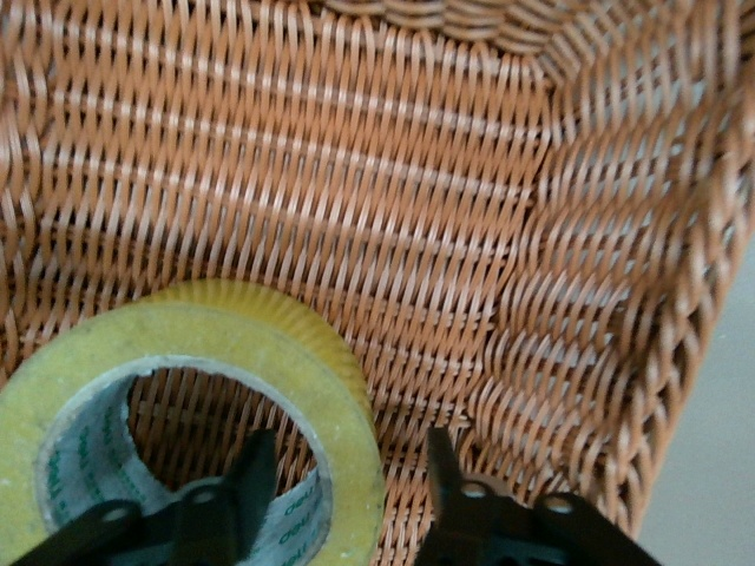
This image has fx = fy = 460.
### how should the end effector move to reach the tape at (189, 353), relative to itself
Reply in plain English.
4.3 cm to the left, 4.5 cm up and 3.1 cm back, relative to the hand.

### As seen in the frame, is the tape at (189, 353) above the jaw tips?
Yes.

